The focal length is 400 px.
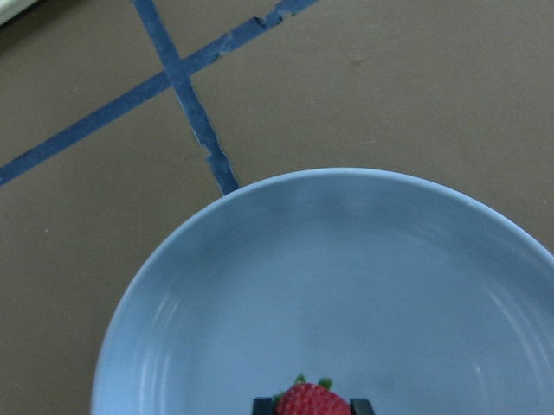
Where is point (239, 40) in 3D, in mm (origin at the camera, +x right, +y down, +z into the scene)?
(-19, -81, 195)

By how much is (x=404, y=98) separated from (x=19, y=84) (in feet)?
0.67

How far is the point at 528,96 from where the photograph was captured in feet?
0.55

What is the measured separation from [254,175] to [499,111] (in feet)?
0.36

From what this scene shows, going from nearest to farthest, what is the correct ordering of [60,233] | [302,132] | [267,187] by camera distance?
[267,187] < [302,132] < [60,233]

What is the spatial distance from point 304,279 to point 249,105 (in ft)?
0.28

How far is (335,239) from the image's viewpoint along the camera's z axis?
170 millimetres

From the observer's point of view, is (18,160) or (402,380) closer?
(402,380)

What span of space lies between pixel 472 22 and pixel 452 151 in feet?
0.19

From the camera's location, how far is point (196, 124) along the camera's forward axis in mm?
196

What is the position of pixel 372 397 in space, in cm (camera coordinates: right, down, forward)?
(3.9, 7.8, 16.3)

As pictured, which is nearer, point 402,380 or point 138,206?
point 402,380

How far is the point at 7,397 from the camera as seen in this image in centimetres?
20.2

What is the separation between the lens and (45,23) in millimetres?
219

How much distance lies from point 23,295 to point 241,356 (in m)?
0.12

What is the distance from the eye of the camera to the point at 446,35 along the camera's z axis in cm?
17.6

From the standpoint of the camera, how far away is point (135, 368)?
0.565 feet

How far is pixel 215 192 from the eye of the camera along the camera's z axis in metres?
0.19

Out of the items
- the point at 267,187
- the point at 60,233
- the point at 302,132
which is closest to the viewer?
the point at 267,187

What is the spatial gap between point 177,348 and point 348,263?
8.5 cm

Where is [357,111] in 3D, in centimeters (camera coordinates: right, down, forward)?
(3.6, -4.3, 18.0)

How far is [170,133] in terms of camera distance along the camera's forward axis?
198 mm

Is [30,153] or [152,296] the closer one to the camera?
[152,296]
